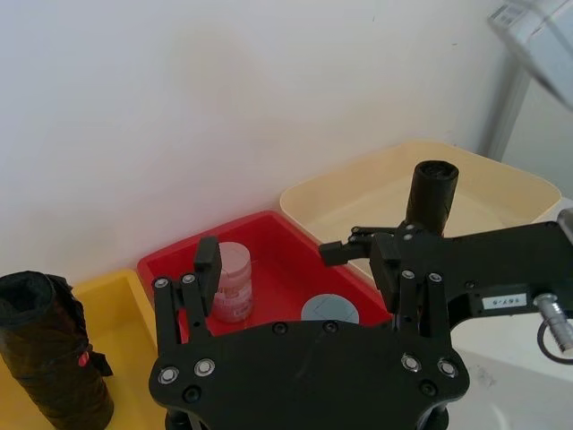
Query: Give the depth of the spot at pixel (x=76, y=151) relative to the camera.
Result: approximately 0.305 meters
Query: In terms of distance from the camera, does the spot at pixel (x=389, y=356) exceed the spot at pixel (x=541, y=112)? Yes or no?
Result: no
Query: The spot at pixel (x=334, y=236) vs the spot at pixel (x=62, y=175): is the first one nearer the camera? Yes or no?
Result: no
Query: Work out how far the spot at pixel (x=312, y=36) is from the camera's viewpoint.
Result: approximately 0.413 meters
